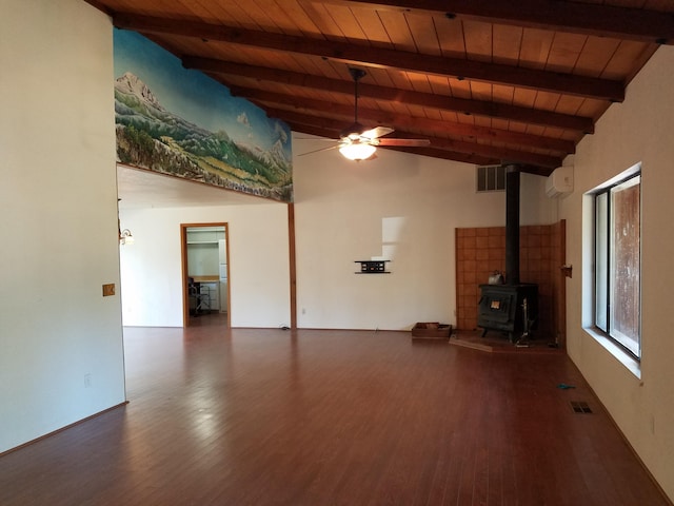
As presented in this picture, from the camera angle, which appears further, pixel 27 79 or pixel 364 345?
pixel 364 345

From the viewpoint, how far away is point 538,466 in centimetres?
289

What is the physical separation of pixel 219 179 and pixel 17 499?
398cm

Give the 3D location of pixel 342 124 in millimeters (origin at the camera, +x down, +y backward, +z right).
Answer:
(-1991, -6918, 90)

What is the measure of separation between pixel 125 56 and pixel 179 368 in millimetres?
3595

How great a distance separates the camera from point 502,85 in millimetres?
3607

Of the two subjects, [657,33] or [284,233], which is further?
[284,233]

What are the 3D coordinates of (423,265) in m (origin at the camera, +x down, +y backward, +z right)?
(0.21, -7.67, 1.50)

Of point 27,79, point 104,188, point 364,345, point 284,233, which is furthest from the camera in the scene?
point 284,233

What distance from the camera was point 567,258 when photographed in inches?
222

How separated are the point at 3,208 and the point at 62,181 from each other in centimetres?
54

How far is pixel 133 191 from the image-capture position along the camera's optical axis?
20.6 ft

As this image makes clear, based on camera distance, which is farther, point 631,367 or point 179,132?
point 179,132

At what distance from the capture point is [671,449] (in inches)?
93.8

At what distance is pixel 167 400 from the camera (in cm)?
438

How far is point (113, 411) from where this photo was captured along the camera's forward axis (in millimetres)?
4070

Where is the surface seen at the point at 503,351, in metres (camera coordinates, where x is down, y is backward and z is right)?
(1.35, -6.10, 2.29)

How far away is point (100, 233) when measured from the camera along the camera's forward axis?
4020 millimetres

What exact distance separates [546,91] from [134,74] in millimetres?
3784

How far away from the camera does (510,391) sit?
174 inches

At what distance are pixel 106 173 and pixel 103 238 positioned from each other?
1.96 feet

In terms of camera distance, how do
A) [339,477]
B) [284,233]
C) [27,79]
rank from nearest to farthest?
[339,477]
[27,79]
[284,233]

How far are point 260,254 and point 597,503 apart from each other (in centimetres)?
666
